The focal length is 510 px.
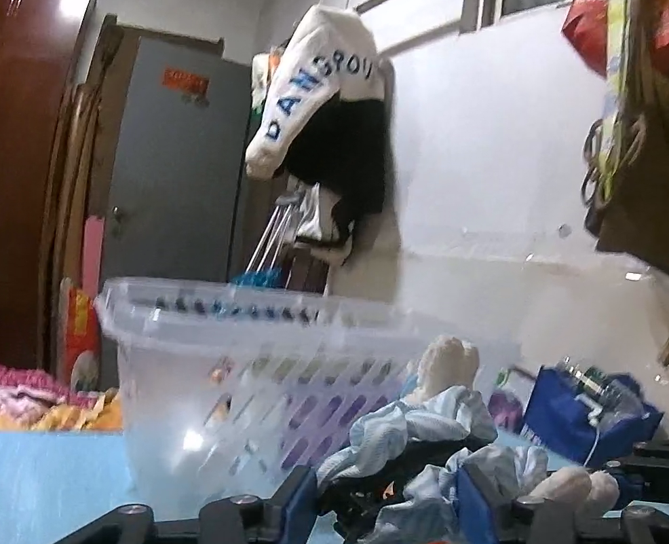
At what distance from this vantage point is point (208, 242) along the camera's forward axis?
2821 millimetres

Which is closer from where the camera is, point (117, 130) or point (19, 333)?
point (19, 333)

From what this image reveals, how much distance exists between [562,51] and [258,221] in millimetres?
1966

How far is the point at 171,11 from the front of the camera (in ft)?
8.96

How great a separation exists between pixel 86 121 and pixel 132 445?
8.919 ft

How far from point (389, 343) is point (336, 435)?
64mm

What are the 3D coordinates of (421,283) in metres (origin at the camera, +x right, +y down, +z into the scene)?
(0.245, 0.031, 1.414)

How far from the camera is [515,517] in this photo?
10.2 cm

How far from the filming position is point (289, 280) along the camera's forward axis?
2.00 meters

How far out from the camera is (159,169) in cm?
261.7

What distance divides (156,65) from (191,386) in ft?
9.03

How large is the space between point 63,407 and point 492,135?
1.27m

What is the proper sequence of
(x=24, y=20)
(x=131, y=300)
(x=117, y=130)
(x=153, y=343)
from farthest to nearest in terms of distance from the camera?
1. (x=117, y=130)
2. (x=24, y=20)
3. (x=131, y=300)
4. (x=153, y=343)

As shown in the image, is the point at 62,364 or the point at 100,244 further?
the point at 100,244

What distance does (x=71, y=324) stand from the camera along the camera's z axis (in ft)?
7.52

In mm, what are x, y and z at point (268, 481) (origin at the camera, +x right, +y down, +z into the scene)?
(-40, 117, 268)

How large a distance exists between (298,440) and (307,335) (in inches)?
2.56

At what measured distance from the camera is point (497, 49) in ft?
4.10

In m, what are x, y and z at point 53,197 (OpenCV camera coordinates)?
(-1.415, -0.427, 2.264)

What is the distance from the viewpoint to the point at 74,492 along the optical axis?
277 mm

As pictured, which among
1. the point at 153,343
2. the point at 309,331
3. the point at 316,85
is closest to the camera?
the point at 153,343

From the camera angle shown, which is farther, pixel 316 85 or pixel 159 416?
pixel 316 85

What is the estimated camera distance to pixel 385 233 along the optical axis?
1.59 meters
